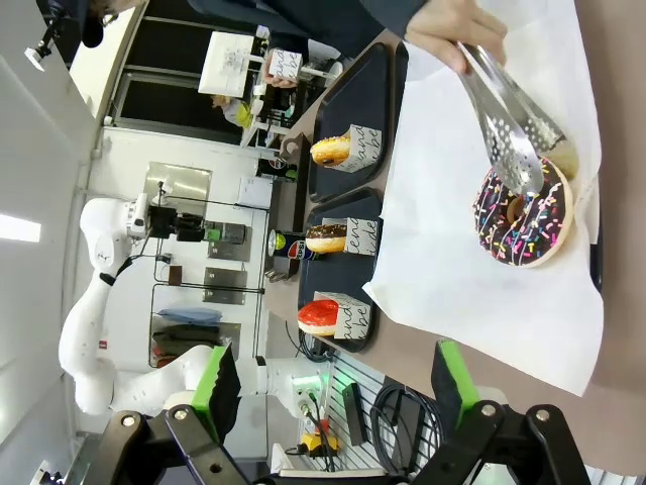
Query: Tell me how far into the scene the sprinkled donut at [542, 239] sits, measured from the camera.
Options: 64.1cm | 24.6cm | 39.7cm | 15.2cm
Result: 24.6cm
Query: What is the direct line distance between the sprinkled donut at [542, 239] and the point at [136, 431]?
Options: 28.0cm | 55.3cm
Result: 28.0cm
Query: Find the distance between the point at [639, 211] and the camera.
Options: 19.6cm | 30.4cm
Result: 19.6cm
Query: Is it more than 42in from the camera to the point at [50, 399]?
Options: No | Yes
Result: Yes
